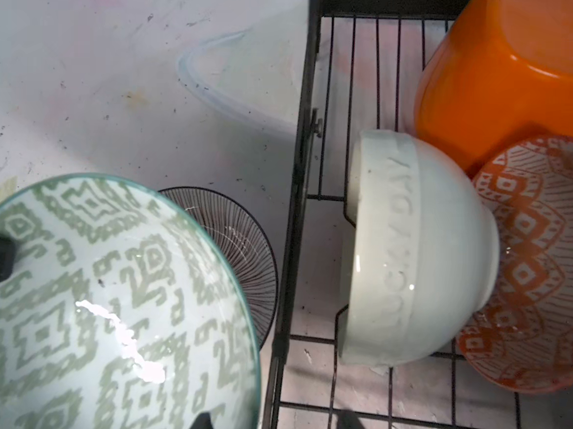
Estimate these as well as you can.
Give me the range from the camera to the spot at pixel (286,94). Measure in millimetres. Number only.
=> 293
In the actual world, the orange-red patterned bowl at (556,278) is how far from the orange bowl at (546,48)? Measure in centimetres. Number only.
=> 11.6
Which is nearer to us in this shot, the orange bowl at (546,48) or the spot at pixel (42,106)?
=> orange bowl at (546,48)
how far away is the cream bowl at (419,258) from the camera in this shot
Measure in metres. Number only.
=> 0.124
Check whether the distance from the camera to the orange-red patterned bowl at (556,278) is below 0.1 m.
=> no
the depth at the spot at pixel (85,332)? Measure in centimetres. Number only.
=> 13.0
